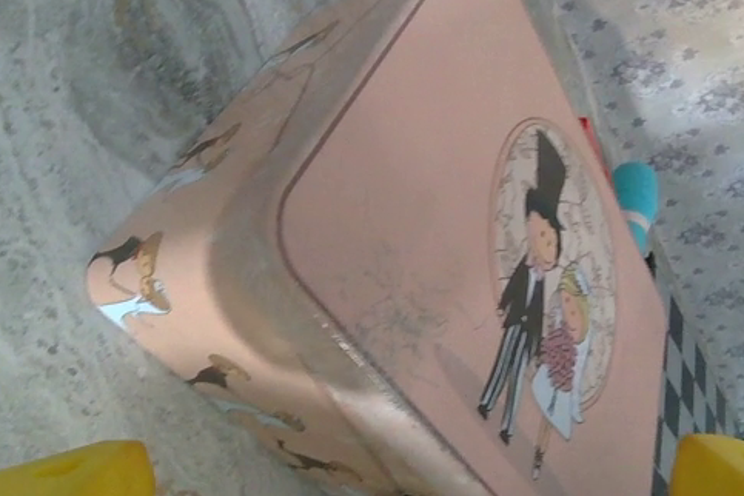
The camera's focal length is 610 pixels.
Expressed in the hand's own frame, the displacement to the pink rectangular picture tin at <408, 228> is 0.0 centimetres to the right, 0.4 centimetres up and 8.3 centimetres forward.
